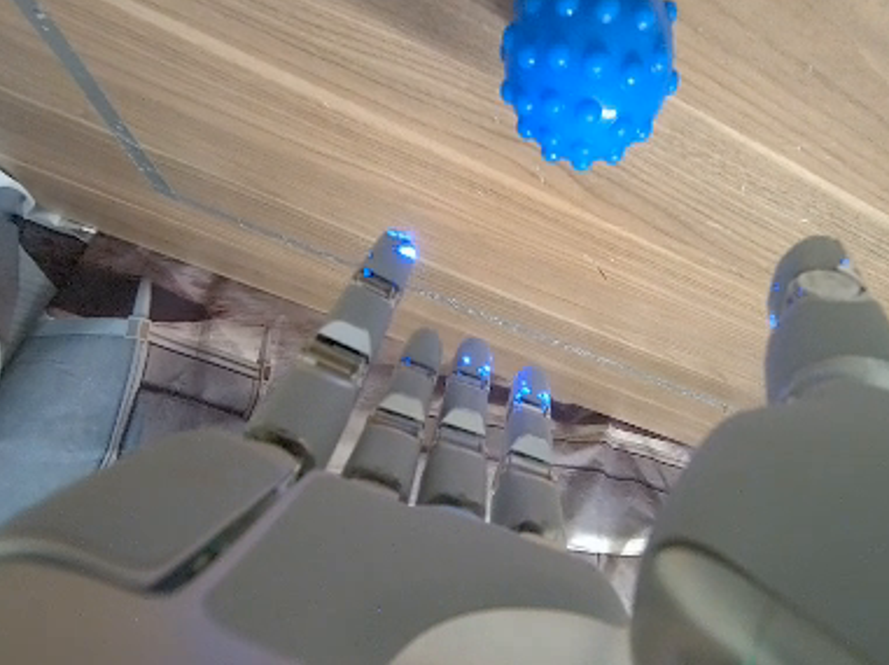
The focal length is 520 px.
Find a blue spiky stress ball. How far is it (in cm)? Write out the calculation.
Position in the image: (591, 71)
Edge pixels: (502, 58), (673, 58)
Size in pixels = 673 - 502 = 171 px
Real size ≈ 5.4 cm
Depth = focal length × real size / size in pixels = 520 × 5.4 / 171 = 16.4 cm
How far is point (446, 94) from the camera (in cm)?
26.4
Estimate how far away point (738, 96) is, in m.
0.216
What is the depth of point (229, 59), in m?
0.285
